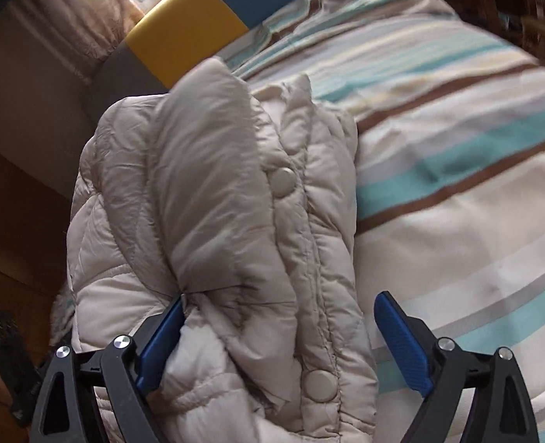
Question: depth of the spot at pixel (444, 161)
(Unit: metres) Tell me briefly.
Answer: The spot at pixel (444, 161) sits 0.123 metres from the camera.

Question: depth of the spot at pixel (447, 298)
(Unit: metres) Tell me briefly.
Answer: The spot at pixel (447, 298) sits 0.094 metres from the camera.

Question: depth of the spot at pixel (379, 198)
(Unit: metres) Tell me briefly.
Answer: The spot at pixel (379, 198) sits 0.141 metres from the camera.

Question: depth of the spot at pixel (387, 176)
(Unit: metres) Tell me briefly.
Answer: The spot at pixel (387, 176) sits 0.144 metres from the camera.

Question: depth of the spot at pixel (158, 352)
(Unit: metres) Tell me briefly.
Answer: The spot at pixel (158, 352) sits 0.072 metres from the camera.

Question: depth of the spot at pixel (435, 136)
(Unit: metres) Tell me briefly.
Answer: The spot at pixel (435, 136) sits 0.133 metres from the camera.

